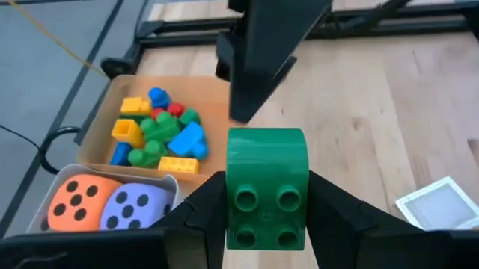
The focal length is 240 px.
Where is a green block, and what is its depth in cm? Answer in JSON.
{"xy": [266, 153], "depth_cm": 9.2}
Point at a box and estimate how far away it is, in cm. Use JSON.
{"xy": [200, 92], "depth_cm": 46.6}
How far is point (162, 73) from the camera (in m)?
0.54
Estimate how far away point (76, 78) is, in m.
1.76
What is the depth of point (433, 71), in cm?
45.5
